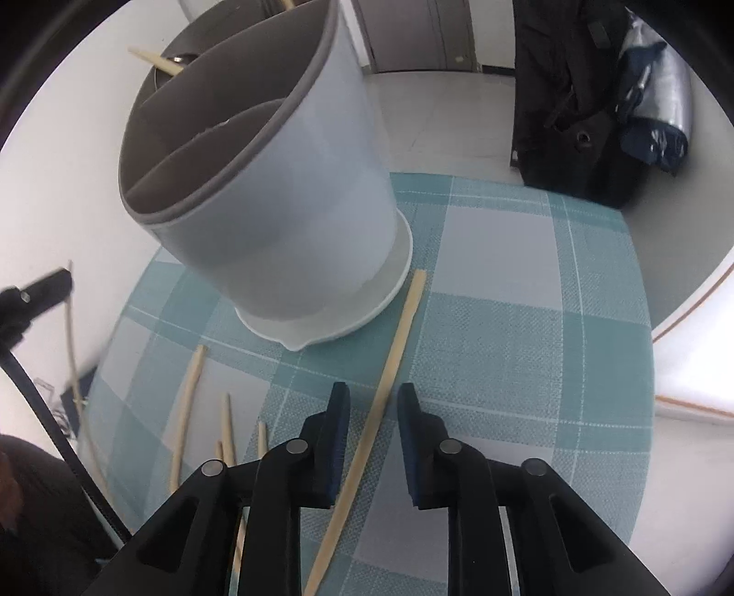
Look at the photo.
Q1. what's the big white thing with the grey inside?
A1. a plastic pot or container

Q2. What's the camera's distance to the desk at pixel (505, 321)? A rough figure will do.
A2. About 13 centimeters

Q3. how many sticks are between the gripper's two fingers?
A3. just one

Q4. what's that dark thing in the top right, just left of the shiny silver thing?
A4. it looks like a black bag or backpack.

